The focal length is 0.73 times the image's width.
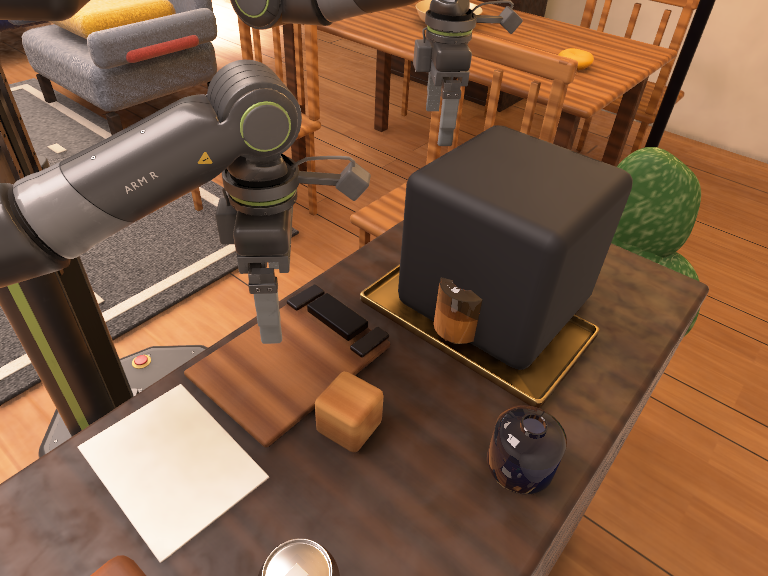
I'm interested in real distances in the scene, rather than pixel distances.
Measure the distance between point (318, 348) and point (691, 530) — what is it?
1.28 meters

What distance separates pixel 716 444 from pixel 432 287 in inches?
54.85

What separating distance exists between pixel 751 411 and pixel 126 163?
1.98 metres

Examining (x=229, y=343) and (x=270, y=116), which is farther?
(x=229, y=343)

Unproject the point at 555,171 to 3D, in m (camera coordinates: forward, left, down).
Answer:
(0.710, -0.216, -0.146)

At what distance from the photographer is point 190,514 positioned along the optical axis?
1.898 ft

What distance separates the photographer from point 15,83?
339.3cm

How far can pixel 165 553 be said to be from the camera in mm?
548

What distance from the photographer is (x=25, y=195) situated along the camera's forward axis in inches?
16.89

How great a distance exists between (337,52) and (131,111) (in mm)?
1580

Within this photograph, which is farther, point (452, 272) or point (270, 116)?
point (452, 272)

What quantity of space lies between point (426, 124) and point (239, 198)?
2917mm

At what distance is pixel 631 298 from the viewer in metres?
0.87

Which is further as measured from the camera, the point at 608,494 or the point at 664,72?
the point at 664,72

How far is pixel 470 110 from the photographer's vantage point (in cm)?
343.7

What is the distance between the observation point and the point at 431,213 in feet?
2.28

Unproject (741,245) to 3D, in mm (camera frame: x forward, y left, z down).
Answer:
(2478, -1568, -186)

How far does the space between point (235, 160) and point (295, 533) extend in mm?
370

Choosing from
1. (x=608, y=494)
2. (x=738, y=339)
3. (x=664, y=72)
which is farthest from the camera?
(x=664, y=72)

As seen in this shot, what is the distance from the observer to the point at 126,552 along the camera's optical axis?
0.55 meters

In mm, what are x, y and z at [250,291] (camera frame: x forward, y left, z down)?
(520, 123, 3)

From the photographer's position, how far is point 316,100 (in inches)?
85.59

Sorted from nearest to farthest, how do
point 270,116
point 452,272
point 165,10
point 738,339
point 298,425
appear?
point 270,116 → point 298,425 → point 452,272 → point 738,339 → point 165,10
